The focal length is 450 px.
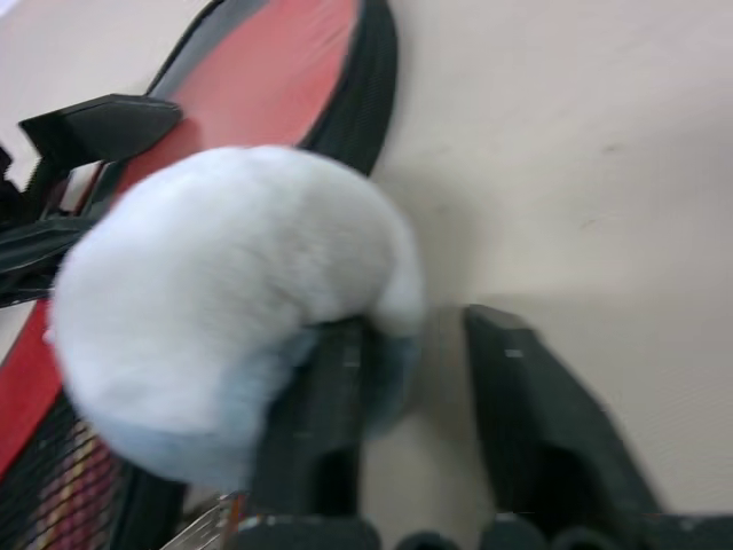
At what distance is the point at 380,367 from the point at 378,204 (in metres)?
0.03

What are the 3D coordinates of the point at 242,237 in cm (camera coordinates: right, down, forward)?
(-1.8, -0.6, 6.9)

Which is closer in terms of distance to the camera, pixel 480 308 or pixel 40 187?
pixel 480 308

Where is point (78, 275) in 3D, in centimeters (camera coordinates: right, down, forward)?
(-4.5, 0.0, 7.2)

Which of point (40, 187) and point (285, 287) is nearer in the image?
point (285, 287)

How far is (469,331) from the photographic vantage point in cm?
8.9

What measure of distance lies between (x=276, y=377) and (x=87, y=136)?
191 millimetres

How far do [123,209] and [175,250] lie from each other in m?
0.02

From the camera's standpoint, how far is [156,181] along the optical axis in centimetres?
7.9

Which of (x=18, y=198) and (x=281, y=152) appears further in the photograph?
(x=18, y=198)

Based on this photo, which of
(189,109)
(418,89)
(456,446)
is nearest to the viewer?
(456,446)

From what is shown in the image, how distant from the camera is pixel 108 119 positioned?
197 millimetres

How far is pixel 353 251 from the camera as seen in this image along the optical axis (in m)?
0.07

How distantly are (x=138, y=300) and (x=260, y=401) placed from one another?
2.4 centimetres

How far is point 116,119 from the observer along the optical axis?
0.647ft

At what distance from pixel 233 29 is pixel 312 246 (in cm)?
19.1

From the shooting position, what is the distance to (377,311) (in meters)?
0.08

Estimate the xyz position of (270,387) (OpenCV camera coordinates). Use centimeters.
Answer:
(-1.3, 1.6, 6.6)

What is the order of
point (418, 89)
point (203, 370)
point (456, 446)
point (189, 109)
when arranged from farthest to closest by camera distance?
point (189, 109)
point (418, 89)
point (456, 446)
point (203, 370)

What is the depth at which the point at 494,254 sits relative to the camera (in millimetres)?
108

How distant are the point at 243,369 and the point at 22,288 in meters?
0.12

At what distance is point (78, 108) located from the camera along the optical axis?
194mm

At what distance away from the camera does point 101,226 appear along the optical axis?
7.8cm
